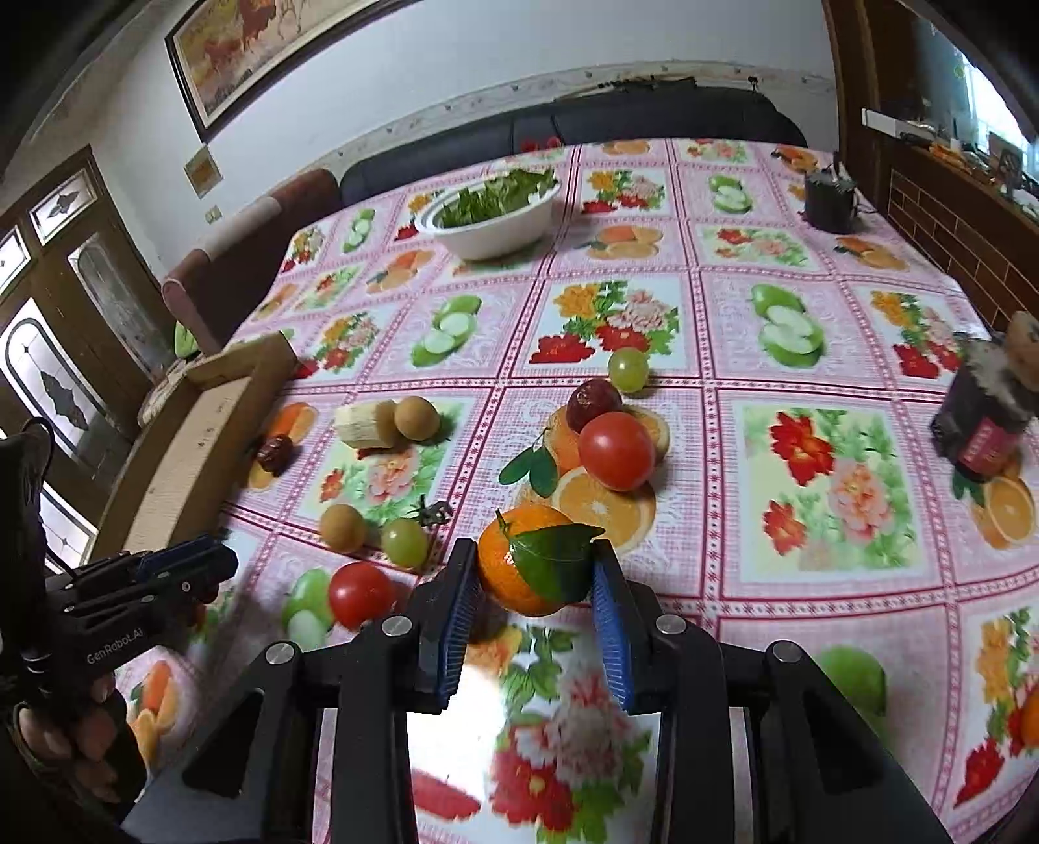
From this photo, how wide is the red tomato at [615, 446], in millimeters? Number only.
35
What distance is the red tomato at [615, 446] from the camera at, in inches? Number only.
6.4
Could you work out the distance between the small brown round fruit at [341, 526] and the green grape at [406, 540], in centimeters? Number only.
4.0
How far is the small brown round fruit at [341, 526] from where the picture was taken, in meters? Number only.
0.181
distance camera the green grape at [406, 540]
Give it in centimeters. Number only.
16.9
